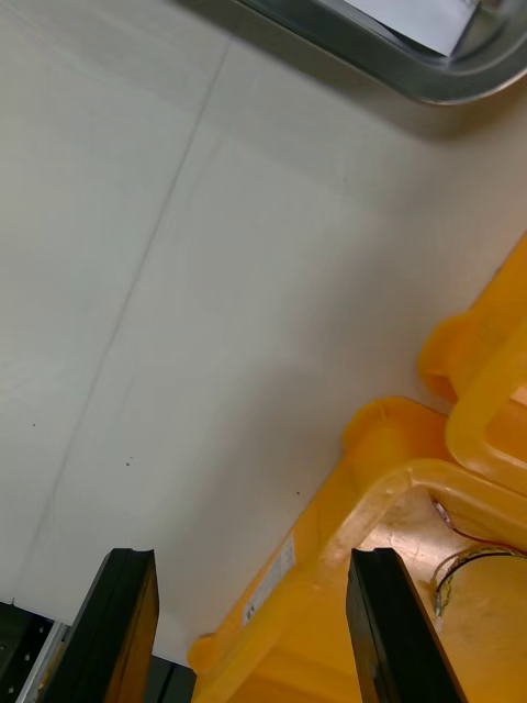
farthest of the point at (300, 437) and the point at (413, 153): point at (300, 437)
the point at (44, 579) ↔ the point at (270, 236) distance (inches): 12.0
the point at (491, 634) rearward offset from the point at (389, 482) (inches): 5.4
